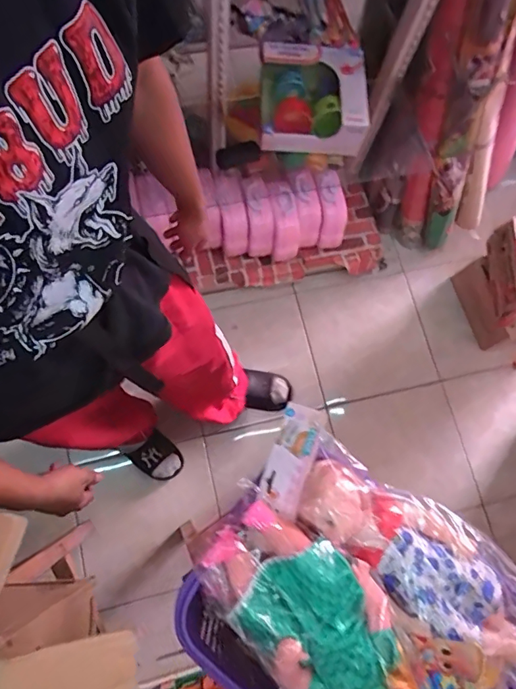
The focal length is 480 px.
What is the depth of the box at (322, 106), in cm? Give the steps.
Edges: (314, 45), (314, 154)
True span ≈ 26.1 cm
Span in pixels = 154 - 45 = 109 px
Depth = focal length · true span / span in pixels = 480 · 26.1 / 109 = 114.9 cm
